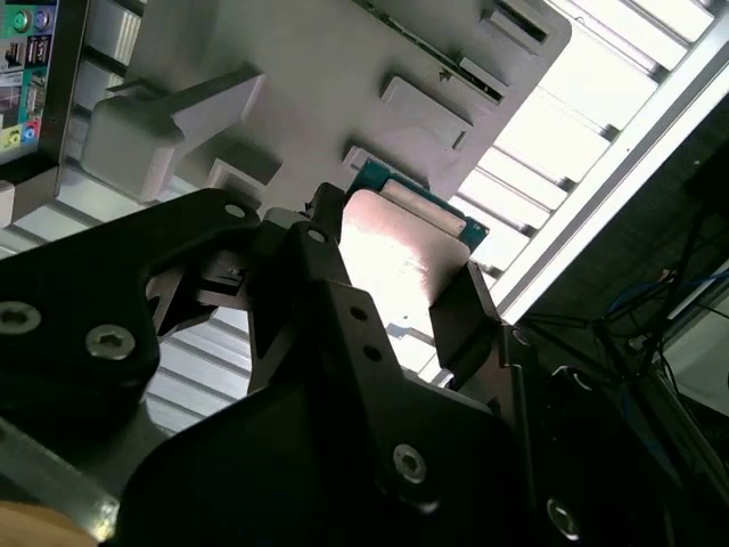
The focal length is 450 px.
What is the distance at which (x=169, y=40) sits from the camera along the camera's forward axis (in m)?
0.27

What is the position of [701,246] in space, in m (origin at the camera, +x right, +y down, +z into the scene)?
(0.869, -0.063, 1.148)

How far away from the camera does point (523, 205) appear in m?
0.31

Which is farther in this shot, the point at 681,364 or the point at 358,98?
the point at 681,364

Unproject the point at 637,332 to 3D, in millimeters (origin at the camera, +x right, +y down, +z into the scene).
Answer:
(779, 173, 1271)

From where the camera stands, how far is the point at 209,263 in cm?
10.0

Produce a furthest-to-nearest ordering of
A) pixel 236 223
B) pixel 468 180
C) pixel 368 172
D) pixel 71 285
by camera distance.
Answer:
1. pixel 468 180
2. pixel 368 172
3. pixel 236 223
4. pixel 71 285

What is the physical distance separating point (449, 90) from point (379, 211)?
0.557ft

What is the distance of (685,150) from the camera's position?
1067 millimetres

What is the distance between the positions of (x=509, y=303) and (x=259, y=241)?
284mm

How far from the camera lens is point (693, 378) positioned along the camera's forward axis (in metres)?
1.25

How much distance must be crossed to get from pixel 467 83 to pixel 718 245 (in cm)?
123.8

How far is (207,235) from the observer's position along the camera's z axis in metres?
0.09

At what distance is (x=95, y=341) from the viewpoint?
0.06m

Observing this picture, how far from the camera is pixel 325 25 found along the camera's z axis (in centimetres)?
25.9

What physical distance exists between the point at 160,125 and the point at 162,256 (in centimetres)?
9.9

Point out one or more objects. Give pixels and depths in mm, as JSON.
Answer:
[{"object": "cpu", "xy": [399, 256], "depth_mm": 142}, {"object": "grey holder tray", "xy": [342, 70], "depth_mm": 270}]

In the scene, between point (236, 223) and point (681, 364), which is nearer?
point (236, 223)
